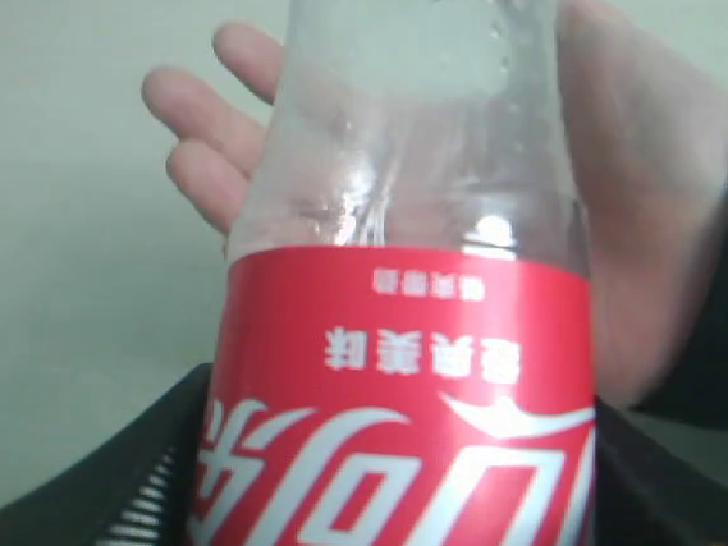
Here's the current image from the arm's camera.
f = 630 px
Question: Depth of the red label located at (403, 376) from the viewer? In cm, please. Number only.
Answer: 7.5

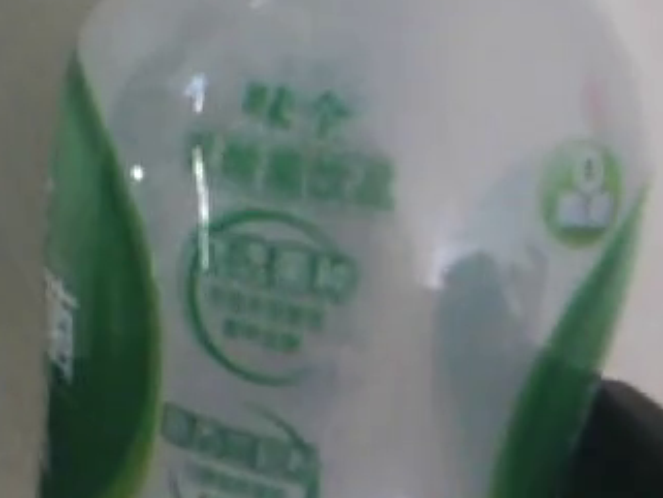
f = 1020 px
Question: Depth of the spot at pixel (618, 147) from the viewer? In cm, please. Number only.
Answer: 14.4

